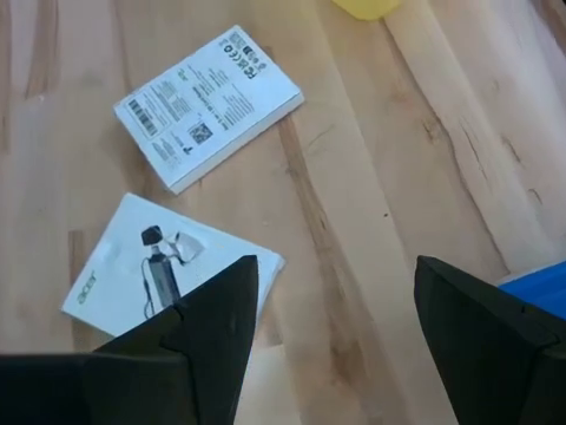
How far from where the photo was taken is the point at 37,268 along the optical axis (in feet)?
0.896

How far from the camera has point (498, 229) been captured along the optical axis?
0.235 m

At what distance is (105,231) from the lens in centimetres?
25.7

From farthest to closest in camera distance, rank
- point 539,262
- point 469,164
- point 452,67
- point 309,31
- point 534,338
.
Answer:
point 309,31, point 452,67, point 469,164, point 539,262, point 534,338

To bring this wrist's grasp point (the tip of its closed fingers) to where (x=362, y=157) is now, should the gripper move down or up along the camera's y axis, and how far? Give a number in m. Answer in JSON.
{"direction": "up", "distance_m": 0.056}

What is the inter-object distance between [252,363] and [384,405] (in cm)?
8.0

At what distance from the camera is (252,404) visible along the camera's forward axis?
0.224m

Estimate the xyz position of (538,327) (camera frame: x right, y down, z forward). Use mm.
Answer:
(45, 20, 65)

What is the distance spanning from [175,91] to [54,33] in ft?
0.502

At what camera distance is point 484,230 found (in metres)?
0.236

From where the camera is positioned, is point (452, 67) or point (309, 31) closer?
point (452, 67)

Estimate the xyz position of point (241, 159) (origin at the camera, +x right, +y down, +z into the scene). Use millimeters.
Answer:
(-29, -38, 278)

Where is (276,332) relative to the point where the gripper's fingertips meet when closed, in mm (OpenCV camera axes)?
(-21, 55, 127)

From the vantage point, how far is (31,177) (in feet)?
0.981

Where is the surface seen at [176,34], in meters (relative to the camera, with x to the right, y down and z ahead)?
(-0.089, -0.149, 0.327)

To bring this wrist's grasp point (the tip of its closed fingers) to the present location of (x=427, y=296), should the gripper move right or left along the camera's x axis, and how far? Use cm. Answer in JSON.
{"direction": "right", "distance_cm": 2.2}

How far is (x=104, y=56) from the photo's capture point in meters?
0.330

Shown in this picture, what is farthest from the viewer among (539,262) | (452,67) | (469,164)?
(452,67)

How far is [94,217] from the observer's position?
28.0cm

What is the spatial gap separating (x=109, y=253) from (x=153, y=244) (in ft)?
0.098

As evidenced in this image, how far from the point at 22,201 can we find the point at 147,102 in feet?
0.387

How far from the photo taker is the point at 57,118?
0.315m

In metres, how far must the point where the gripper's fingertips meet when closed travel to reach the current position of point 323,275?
0.136

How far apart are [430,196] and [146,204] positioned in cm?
18.8

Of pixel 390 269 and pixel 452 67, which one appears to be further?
pixel 452 67

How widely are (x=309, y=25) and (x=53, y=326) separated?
11.34 inches

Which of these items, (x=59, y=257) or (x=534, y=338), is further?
(x=59, y=257)
